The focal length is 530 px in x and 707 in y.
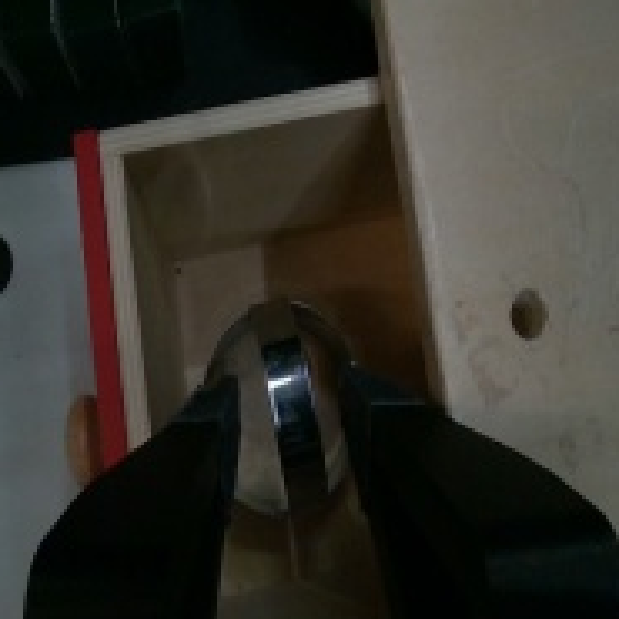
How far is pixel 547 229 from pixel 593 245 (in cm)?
1.1

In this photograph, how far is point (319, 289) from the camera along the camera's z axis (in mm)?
208

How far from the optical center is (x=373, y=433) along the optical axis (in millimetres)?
116

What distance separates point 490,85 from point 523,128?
0.43 inches

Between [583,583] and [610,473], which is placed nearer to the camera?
[583,583]

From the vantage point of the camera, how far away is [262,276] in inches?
8.14

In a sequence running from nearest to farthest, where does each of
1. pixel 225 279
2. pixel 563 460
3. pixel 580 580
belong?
pixel 580 580 < pixel 563 460 < pixel 225 279

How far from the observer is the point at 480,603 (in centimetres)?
7.4

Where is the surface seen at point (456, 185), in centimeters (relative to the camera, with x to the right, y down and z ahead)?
(3.3, -2.1, 12.2)

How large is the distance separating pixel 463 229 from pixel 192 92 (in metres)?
0.145

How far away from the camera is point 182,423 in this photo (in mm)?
106

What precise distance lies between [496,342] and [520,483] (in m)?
0.036

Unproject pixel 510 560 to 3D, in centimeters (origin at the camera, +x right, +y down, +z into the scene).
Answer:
(2.7, 2.6, 7.3)

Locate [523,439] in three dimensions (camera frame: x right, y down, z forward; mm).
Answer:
(45, 21, 113)

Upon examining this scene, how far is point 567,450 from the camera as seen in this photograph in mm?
114

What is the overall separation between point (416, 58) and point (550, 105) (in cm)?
3.2

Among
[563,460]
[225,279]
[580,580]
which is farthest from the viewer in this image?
[225,279]

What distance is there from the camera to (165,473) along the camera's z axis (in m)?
0.089

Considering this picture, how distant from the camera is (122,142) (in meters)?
0.130

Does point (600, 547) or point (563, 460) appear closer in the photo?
point (600, 547)

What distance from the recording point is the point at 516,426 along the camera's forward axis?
4.48 inches

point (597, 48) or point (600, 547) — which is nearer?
point (600, 547)

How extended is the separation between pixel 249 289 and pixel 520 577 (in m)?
0.146
